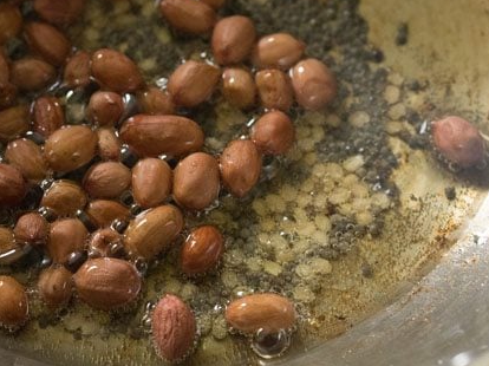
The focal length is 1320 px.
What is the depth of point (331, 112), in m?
0.273
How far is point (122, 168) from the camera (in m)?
0.258
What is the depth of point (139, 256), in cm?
25.2
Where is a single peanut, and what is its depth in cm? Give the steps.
Position in the image: (161, 135)
Edges: (119, 132), (203, 138)
Span in pixels = sqrt((203 - 119)^2 + (138 - 132)^2) = 84 px
True span ≈ 1.7 cm
Depth = focal length * true span / span in pixels = 1320 * 1.7 / 84 = 26.7 cm
